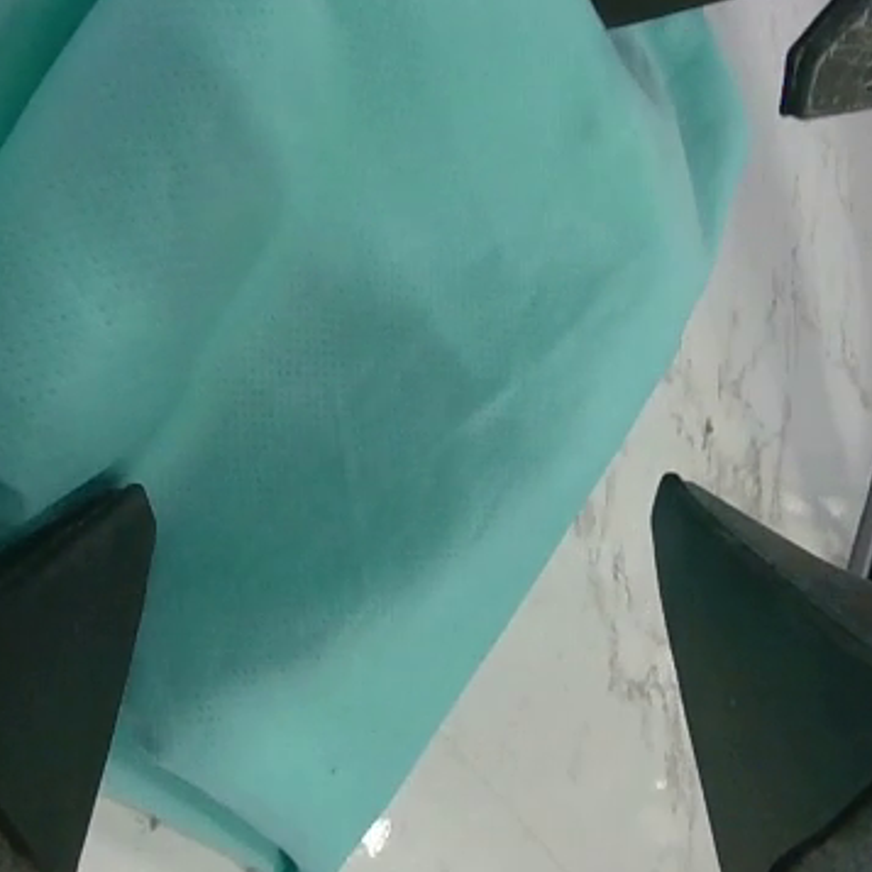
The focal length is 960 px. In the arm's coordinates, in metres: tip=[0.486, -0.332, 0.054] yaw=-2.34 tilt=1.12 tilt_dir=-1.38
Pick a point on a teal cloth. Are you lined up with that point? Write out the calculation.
Teal cloth: pixel (257, 194)
Where the gripper would land if lowered straight down: (355, 496)
Error right in the image ≈ -0.024 m
Error up in the image ≈ 0.045 m
Image right, in the arm's axes = (cos(yaw), sin(yaw)) = (cos(-2.34), sin(-2.34)) = (-0.696, -0.718)
Image up, in the arm's axes = (-sin(yaw), cos(yaw)) = (0.718, -0.696)
Move = error right * image right + error up * image up = -0.024 * (-0.696, -0.718) + 0.045 * (0.718, -0.696) = (0.049, -0.014) m
Target = tip + move = (0.486, -0.332) + (0.049, -0.014) = (0.535, -0.346) m
Distance to move = sqrt(0.049^2 + (-0.014)^2) = 0.051 m
Lined up (within 0.02 m)? 0.051 >= 0.02, so no
